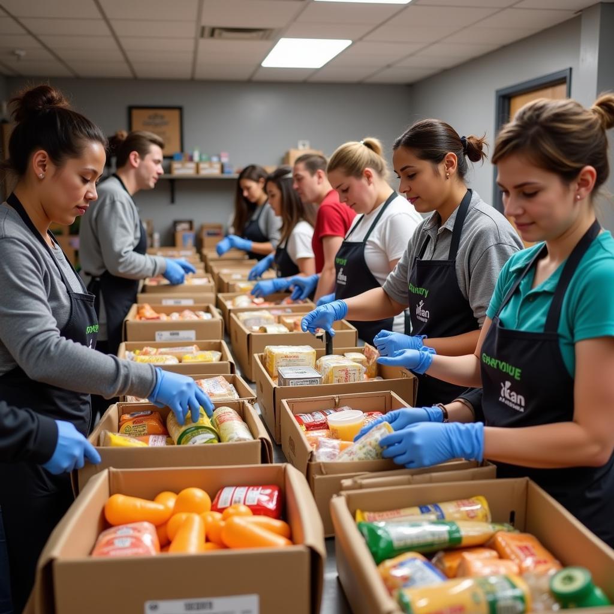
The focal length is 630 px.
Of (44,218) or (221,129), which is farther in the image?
(221,129)

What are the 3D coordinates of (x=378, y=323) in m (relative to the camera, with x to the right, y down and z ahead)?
(0.34, 0.08, 2.98)

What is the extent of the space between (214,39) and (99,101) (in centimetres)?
290

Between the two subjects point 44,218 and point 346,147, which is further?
point 346,147

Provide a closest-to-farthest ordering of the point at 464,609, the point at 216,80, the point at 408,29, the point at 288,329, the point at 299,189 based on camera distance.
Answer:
the point at 464,609
the point at 288,329
the point at 299,189
the point at 408,29
the point at 216,80

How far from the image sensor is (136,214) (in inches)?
136

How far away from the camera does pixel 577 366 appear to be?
1150 mm

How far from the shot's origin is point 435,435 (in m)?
1.26

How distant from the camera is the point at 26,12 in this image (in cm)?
494

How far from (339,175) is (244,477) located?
1.79 meters

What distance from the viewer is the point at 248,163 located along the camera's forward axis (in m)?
8.52

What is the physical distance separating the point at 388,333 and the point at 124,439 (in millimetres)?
909

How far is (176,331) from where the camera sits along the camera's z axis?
2.77 meters

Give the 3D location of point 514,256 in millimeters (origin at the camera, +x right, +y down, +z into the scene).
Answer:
(490, -120, 1494)

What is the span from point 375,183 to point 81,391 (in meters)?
1.72

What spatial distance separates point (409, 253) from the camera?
7.21 ft

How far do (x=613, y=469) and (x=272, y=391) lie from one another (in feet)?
2.93

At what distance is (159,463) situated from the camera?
1.36 meters

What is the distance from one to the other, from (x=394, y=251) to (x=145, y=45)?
4.56m

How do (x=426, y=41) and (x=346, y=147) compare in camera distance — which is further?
(x=426, y=41)

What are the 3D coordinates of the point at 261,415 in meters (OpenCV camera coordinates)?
(-0.15, 0.35, 2.06)

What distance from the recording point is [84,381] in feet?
4.63

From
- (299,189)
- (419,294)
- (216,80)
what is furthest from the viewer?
(216,80)
